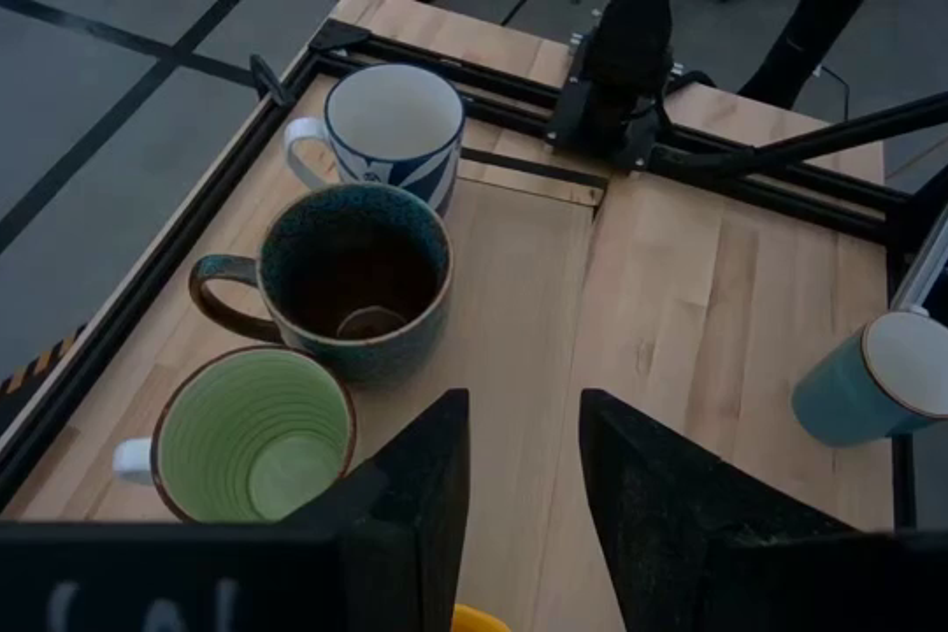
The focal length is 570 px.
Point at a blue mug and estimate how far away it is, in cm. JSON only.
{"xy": [892, 383], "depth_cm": 44.3}
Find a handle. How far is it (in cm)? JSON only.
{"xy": [218, 265], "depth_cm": 28.7}
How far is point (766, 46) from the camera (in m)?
2.18
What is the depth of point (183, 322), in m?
0.54
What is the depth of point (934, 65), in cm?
211.2
